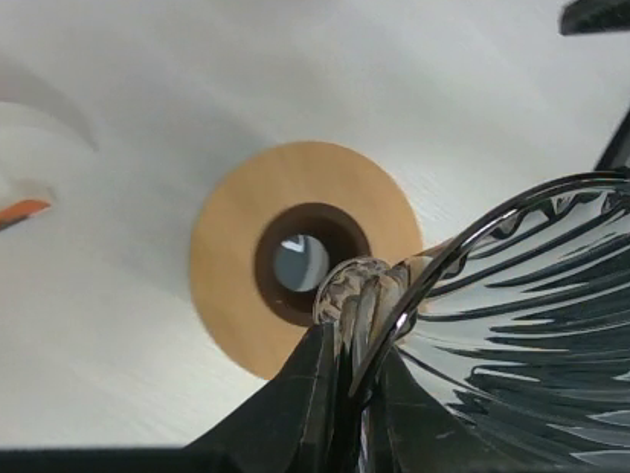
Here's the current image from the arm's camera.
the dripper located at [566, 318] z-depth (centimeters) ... 15.7
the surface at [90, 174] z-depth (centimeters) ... 39.4
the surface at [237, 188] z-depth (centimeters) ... 28.0
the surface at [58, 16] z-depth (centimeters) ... 39.0
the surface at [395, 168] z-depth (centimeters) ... 46.1
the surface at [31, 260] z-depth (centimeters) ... 38.3
